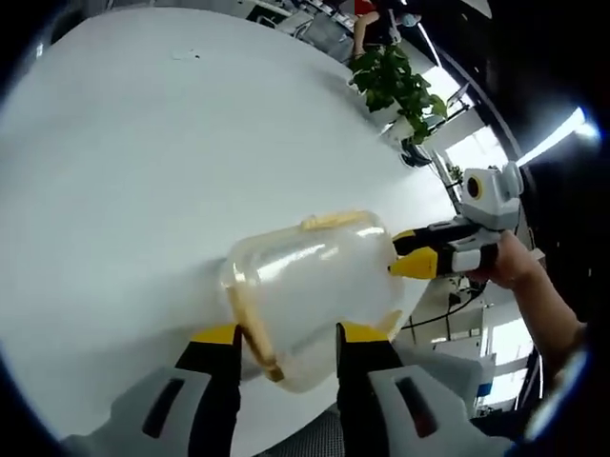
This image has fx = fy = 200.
How far does point [127, 254] lie from the point of view of this shot? Tell me briefly.
Answer: Estimated at 0.12 meters.
Of point [172, 322] and point [447, 129], which sits deeper in the scene? Tell me briefly.
Answer: I'd go with point [447, 129].
Given point [432, 308] and point [385, 251], return the one closer to the camera. Tell me briefly.
Answer: Point [385, 251] sits closer.
Distance between point [422, 191] and point [127, 254] please
Tell me briefly.
Answer: Somewhere around 0.86 meters.
